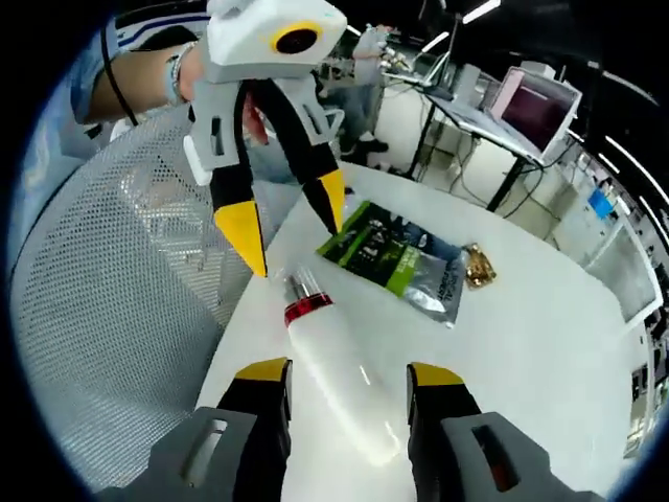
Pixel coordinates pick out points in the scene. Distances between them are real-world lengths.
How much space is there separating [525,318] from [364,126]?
5.159 ft

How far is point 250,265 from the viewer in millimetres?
117

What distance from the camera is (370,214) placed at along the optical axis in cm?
27.6

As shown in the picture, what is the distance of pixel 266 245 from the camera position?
0.23 meters

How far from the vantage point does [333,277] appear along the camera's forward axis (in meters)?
0.21

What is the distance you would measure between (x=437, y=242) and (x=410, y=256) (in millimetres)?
54

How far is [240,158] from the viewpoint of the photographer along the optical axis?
0.10m

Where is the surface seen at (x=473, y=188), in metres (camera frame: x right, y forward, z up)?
(1.086, 1.640, 0.642)

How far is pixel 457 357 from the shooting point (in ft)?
0.59

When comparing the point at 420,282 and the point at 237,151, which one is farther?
the point at 420,282

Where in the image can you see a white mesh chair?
(115, 293)

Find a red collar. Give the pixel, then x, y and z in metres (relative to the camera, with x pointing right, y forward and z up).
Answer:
(307,306), at (-0.028, 0.149, -0.031)

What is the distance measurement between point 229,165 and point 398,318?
0.18 m

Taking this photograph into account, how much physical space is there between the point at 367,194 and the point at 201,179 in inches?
9.63

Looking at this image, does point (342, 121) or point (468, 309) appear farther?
point (342, 121)

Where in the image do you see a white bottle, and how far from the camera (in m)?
(345, 382), 0.124 m

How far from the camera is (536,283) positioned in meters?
0.27

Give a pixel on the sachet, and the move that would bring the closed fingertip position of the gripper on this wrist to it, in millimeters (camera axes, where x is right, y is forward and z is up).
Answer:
(402, 256), offset (49, 113, 61)

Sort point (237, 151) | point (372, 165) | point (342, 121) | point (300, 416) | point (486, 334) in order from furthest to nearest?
point (372, 165), point (342, 121), point (486, 334), point (300, 416), point (237, 151)

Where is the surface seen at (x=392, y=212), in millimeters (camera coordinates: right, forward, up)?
(58, 284, 65)

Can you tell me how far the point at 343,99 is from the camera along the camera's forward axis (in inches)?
47.27
